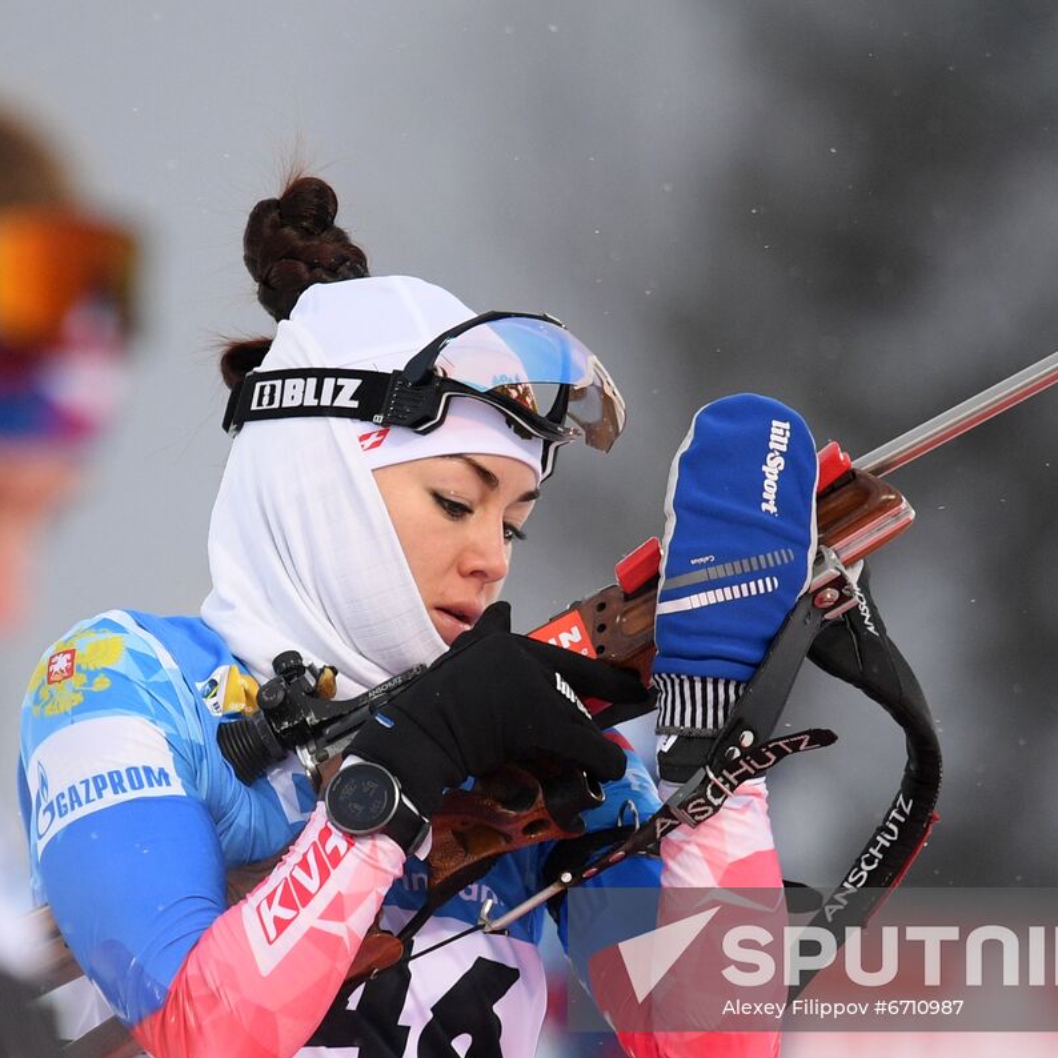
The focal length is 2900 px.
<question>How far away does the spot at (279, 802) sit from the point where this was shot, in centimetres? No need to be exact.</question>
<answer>200 cm.</answer>
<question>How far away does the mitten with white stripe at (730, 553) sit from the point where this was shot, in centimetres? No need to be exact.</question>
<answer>199 cm.</answer>
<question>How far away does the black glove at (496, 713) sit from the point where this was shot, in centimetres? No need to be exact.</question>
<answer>187 cm.</answer>
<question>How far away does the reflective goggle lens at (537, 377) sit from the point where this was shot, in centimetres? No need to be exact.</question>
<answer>210 cm.</answer>
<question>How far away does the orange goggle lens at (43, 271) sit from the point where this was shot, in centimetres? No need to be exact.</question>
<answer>118 cm.</answer>
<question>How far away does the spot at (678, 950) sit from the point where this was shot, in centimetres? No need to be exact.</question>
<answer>205 cm.</answer>
